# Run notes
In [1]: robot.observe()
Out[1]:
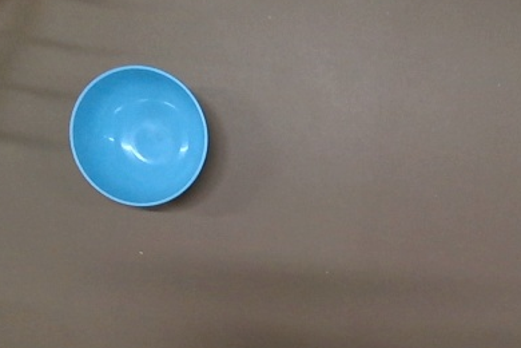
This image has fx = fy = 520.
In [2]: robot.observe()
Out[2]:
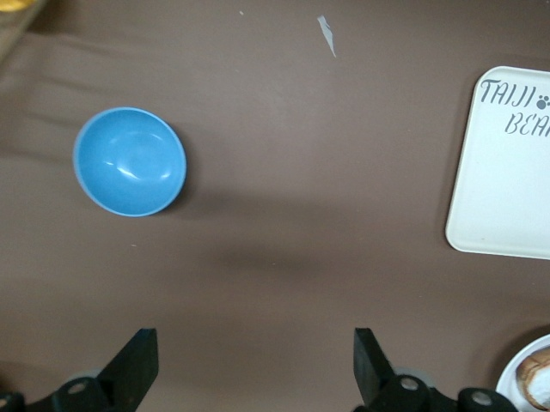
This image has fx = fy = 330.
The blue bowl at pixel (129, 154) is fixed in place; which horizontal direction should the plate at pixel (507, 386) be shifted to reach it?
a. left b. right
a
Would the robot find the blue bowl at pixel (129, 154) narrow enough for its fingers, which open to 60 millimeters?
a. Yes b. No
b
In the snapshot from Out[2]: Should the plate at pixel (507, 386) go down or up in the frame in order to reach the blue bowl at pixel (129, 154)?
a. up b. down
a
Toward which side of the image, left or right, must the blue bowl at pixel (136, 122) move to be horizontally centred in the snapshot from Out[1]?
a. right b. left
a
